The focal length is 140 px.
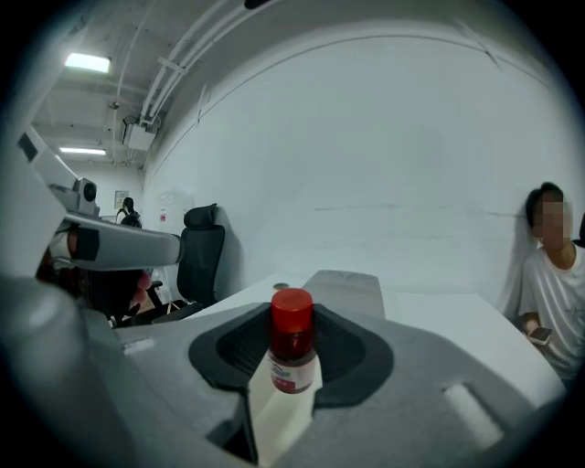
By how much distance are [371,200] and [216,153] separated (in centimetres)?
106.8

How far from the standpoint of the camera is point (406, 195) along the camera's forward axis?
1.334 ft

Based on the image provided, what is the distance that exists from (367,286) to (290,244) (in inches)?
15.12

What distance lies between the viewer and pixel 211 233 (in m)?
0.784

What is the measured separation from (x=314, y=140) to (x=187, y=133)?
161.7 cm

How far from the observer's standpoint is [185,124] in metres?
1.205

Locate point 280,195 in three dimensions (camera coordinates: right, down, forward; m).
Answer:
(-0.065, -0.182, 0.641)

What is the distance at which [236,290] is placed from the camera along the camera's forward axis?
85.4 centimetres

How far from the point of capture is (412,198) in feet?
1.302

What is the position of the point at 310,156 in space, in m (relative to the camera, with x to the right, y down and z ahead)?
(0.072, -0.336, 0.559)

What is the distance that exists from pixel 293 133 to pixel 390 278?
76.0cm

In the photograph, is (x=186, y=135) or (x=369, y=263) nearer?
(x=369, y=263)

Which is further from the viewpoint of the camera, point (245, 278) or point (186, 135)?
point (186, 135)

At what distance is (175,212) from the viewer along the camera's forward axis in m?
0.937

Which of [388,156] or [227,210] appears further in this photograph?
[227,210]

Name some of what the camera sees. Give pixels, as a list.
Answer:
- bottle [292, 352]

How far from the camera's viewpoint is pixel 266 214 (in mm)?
686

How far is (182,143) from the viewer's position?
1.212 meters
